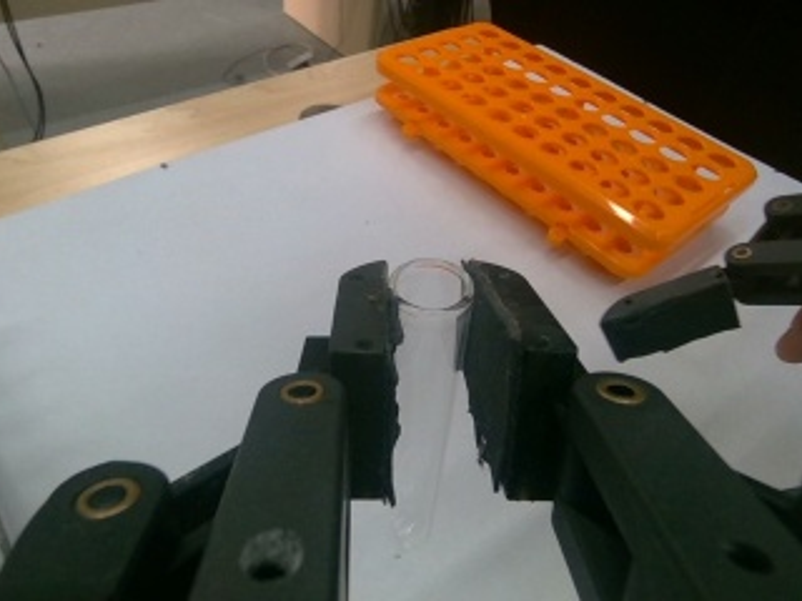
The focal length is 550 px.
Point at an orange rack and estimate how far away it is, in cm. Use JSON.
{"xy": [605, 169], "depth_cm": 32.0}
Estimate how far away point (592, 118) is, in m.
0.356
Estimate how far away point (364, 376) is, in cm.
8.1
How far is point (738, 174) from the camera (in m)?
0.330
